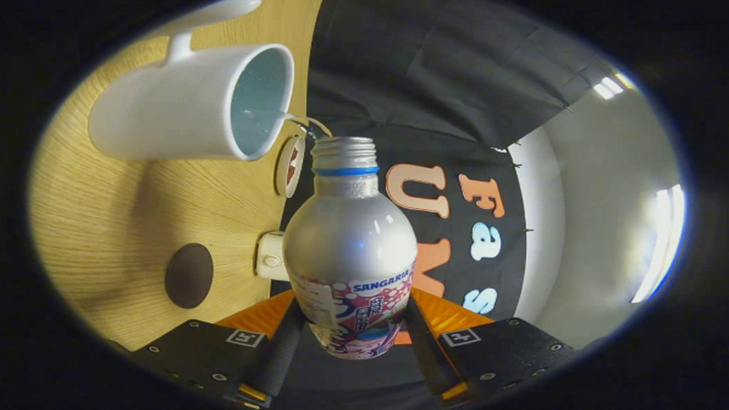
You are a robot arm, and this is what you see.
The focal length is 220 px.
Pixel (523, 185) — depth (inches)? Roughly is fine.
58
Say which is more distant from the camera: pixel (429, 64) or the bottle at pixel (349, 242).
pixel (429, 64)
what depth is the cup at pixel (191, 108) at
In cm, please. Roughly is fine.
6
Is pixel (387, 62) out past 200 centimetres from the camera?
no
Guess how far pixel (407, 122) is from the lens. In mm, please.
1032
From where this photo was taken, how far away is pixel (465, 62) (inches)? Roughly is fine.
26
